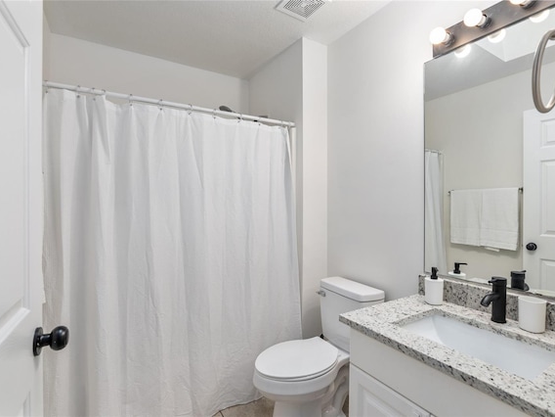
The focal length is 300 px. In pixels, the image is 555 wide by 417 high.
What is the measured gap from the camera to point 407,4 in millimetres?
1623

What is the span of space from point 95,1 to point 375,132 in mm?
1790

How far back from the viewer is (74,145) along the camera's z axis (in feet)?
5.14

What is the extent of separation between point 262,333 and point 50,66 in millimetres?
2311

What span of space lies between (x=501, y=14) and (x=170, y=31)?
1.88 metres

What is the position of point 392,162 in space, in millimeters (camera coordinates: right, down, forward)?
(657, -265, 1714)

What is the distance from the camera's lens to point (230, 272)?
1.98 meters

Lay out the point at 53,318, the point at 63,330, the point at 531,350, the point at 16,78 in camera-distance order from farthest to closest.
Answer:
the point at 53,318 → the point at 531,350 → the point at 63,330 → the point at 16,78

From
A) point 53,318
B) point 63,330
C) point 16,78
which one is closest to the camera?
point 16,78

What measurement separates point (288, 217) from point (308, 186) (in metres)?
0.26

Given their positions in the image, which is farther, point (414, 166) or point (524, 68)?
point (414, 166)

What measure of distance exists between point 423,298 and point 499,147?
2.52 ft

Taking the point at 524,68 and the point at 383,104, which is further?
the point at 383,104

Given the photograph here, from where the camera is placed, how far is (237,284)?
79.1 inches

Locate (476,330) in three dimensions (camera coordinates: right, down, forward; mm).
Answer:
(792, 484, 1188)

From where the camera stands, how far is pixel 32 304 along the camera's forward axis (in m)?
0.78

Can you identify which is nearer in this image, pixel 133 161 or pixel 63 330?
pixel 63 330

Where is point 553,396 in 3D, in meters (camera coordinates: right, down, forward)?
(0.67, 0.45, 0.72)

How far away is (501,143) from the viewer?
4.15 feet

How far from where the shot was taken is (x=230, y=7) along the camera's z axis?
5.86ft

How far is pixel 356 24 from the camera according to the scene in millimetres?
1934

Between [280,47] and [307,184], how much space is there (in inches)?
40.9

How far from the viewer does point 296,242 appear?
85.4 inches
